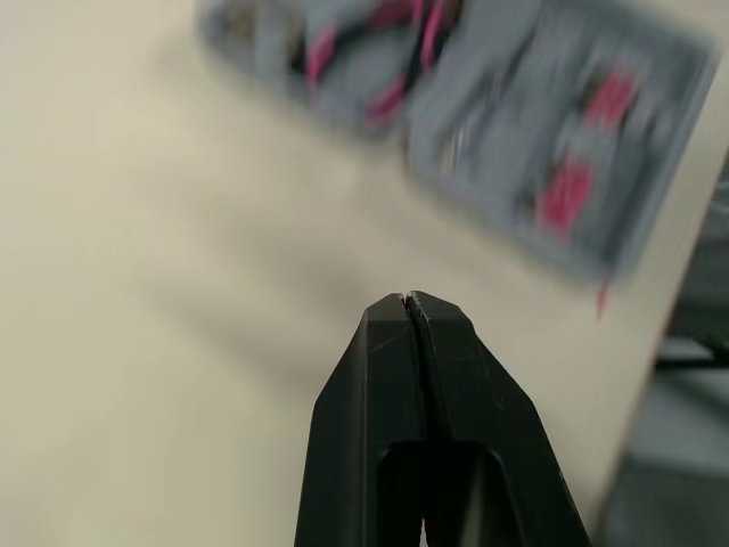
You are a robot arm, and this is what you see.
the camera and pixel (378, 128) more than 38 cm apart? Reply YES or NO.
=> NO
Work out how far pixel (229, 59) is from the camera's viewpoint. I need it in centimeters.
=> 23.1 cm
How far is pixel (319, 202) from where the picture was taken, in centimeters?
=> 21.3 cm
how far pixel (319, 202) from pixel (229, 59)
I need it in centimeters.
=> 9.2 cm
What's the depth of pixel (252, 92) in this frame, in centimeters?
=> 22.8 cm
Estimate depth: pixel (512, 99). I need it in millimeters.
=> 247 mm
